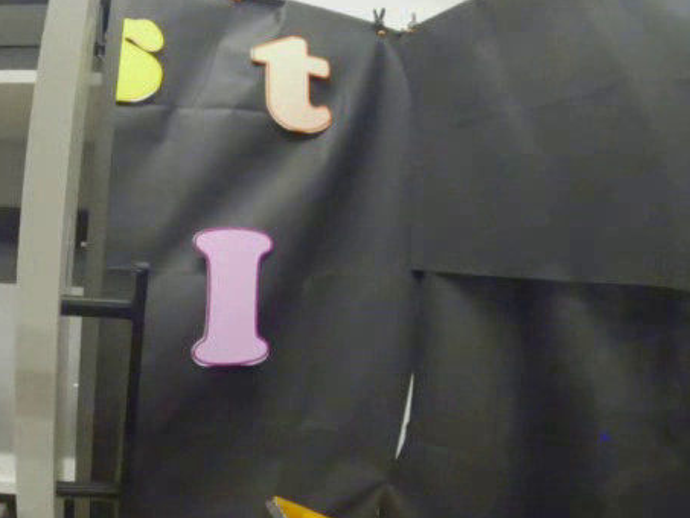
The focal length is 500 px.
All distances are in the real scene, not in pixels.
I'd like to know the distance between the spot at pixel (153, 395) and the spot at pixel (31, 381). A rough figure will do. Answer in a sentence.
The 3D distance between the spot at pixel (153, 395) and the spot at pixel (31, 381) comes to 35 inches.

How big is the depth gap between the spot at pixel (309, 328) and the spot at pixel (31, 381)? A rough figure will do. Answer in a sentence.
Subtracting the depth of the spot at pixel (31, 381) from that of the spot at pixel (309, 328) gives 38 inches.

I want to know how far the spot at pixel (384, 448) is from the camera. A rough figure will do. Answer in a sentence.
The camera sees the spot at pixel (384, 448) at a depth of 46 inches.

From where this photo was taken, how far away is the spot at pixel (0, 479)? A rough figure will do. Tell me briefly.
The depth of the spot at pixel (0, 479) is 14 inches.

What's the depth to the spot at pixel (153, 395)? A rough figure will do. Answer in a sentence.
The spot at pixel (153, 395) has a depth from the camera of 37 inches.

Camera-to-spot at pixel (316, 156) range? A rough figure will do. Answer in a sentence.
From the lens, the spot at pixel (316, 156) is about 44 inches away.

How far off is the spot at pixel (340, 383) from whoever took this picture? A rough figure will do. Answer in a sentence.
In camera coordinates, the spot at pixel (340, 383) has a depth of 45 inches.

